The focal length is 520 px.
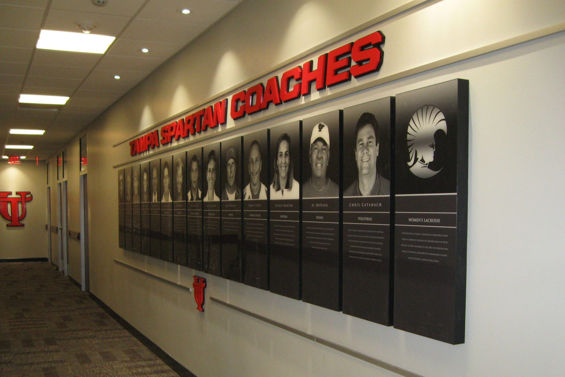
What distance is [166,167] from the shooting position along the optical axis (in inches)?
234

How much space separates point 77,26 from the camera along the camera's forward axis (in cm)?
479

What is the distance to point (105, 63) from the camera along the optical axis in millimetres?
6059

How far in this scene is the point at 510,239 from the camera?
2049 mm

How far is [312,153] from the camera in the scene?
3.21 metres

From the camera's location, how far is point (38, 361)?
6133mm

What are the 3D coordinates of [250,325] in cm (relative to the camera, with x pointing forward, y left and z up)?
(414, 26, -110)

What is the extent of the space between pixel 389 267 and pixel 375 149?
60 cm

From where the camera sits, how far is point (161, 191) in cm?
613

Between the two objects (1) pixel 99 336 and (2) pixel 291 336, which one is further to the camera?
(1) pixel 99 336

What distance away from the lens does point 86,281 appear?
11.4 meters

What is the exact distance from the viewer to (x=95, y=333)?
747 cm

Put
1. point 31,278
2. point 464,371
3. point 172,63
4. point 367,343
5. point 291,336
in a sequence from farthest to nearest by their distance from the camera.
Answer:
point 31,278, point 172,63, point 291,336, point 367,343, point 464,371

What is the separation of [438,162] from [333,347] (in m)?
1.37

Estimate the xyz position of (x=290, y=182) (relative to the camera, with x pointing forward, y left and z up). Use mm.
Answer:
(3461, -55, 43)

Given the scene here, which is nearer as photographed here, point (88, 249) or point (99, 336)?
point (99, 336)

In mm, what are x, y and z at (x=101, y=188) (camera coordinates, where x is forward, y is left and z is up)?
(9227, 3228, 0)

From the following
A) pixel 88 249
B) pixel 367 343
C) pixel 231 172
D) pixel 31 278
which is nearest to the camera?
pixel 367 343

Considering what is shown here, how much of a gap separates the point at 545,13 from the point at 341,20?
52.7 inches

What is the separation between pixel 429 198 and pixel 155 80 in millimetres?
4927

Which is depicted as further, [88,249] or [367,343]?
[88,249]

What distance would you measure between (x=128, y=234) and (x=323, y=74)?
16.3 ft

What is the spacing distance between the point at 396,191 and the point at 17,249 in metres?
18.6
